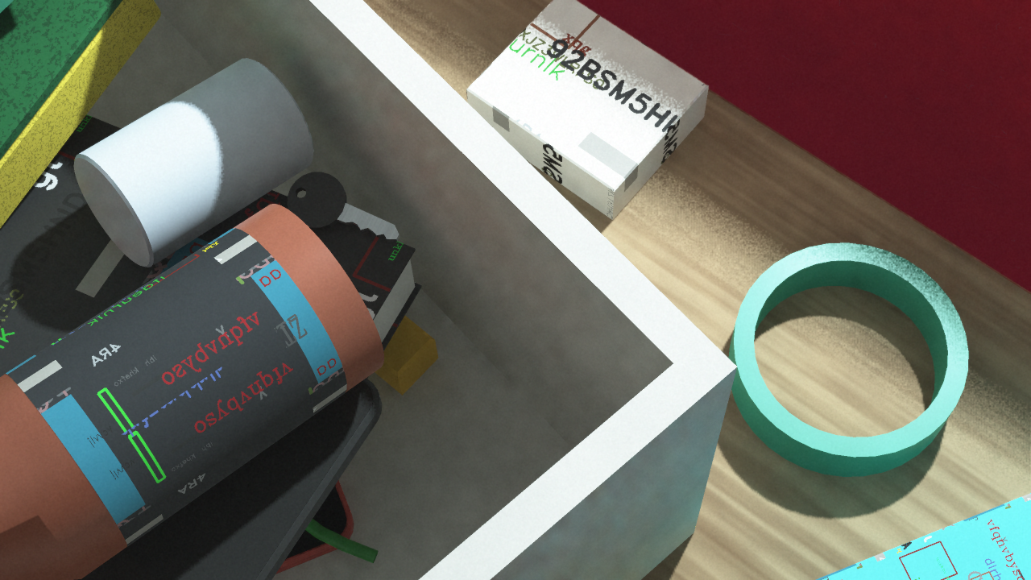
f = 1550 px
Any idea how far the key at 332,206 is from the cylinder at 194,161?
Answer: 5.4 centimetres.
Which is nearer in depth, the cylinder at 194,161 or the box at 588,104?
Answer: The cylinder.
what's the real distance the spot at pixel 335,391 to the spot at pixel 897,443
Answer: 23.0 centimetres.
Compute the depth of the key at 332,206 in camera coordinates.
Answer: 56.6 centimetres.
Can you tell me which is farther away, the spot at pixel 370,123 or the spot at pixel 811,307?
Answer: The spot at pixel 811,307.
